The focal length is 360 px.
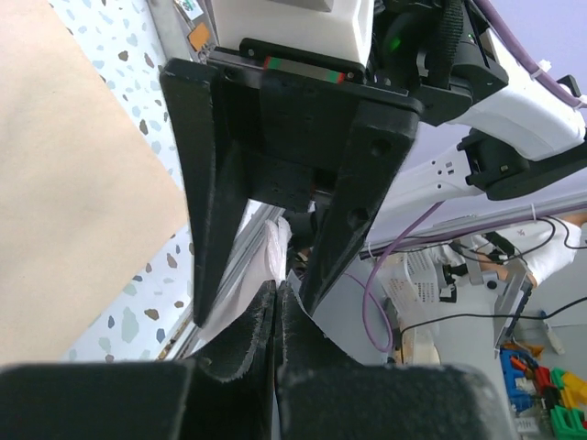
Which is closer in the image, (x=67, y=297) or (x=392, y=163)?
(x=392, y=163)

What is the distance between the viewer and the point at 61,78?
36.0 centimetres

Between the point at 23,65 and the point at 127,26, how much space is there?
17.1 centimetres

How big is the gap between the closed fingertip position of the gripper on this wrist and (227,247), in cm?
5.3

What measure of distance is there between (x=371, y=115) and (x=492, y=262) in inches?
34.91

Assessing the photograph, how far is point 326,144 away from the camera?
0.508ft

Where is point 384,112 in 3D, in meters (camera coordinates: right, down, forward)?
(0.030, -0.039, 0.125)

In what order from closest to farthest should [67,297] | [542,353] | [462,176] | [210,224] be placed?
[210,224] < [67,297] < [462,176] < [542,353]

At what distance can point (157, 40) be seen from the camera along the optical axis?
50.1cm

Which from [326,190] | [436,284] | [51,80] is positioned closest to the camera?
[326,190]

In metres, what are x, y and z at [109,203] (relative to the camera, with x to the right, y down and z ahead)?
(-0.200, -0.021, 0.374)

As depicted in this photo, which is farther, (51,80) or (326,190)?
(51,80)

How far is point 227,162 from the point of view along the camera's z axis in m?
0.164

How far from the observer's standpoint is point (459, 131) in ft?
2.488

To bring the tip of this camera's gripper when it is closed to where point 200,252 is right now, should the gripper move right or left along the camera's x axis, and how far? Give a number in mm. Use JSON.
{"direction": "left", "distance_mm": 38}

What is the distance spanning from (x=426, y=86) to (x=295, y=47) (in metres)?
0.110

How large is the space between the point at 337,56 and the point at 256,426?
123 mm

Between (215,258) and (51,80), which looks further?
(51,80)

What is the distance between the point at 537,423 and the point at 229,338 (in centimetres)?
298.9

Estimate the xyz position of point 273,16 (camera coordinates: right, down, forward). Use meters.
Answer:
(-0.009, -0.075, 0.129)

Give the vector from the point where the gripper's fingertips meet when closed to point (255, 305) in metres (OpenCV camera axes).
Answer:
(-0.005, 0.001, -0.039)

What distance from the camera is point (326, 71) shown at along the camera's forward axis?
0.134 metres

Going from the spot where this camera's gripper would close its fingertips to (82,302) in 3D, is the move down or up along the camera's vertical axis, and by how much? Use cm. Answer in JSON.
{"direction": "down", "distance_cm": 4.9}

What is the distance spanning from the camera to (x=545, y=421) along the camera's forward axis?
2.280 meters

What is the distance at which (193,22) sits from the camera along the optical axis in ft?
1.898

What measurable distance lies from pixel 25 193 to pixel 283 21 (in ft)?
0.972

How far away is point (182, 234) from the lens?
45.6 centimetres
